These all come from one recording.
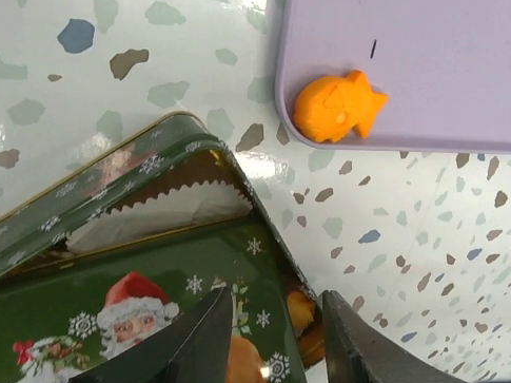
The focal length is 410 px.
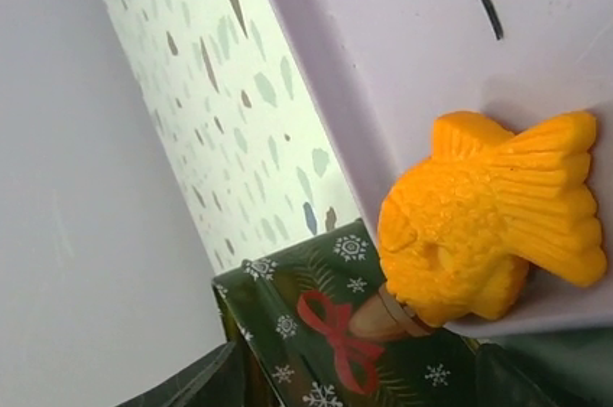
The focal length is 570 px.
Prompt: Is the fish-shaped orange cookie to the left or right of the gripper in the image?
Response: right

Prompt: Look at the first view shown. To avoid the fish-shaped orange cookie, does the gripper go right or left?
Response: left

